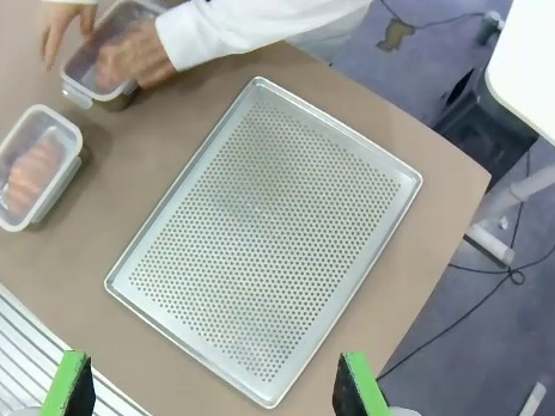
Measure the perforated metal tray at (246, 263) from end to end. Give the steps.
Real size ≈ 41.0 cm
Opposite edges: (185, 351), (344, 124)
Size in pixels = √((344 − 185)² + (351 − 124)²) = 277 px
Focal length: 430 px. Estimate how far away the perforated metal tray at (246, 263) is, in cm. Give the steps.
Distance = focal length × real size / size in pixels = 430 × 41.0 / 277 = 63.6 cm
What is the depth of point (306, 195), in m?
0.62
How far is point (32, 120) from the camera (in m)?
0.65
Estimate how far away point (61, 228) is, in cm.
66.5
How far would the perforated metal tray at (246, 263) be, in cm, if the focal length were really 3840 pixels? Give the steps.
Distance = focal length × real size / size in pixels = 3840 × 41.0 / 277 = 568.4 cm
